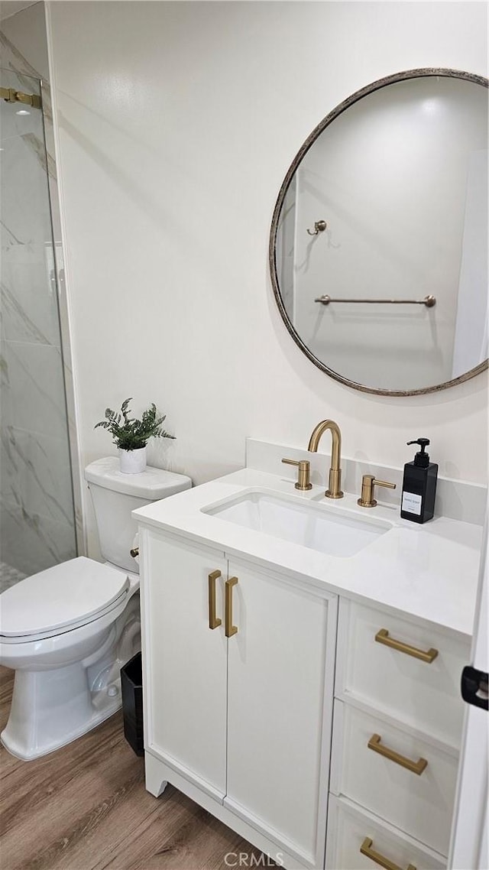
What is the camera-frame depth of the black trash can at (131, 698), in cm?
176.1
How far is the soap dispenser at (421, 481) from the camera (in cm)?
142.0
